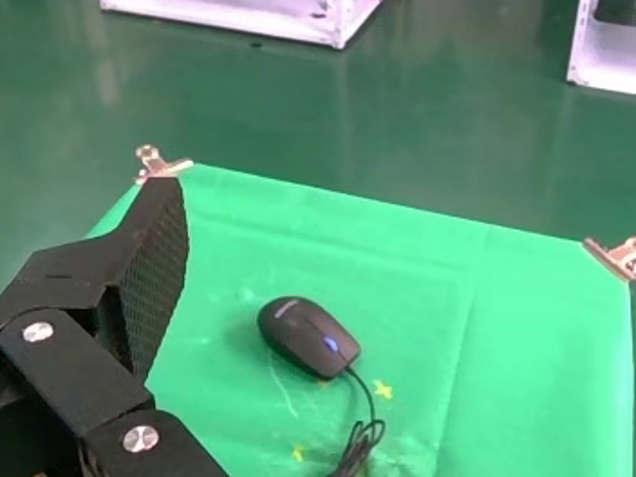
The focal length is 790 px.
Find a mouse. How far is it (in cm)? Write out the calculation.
Location: (308, 336)
Endpoints: (266, 305), (347, 366)
Size in the image = sqrt((347 - 266)**2 + (366 - 305)**2) = 101 px
Real size ~ 9.6 cm
Depth = focal length * real size / size in the image = 790 * 9.6 / 101 = 75.1 cm
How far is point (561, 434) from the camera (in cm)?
68.1
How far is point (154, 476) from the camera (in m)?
0.081
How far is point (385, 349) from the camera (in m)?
0.749
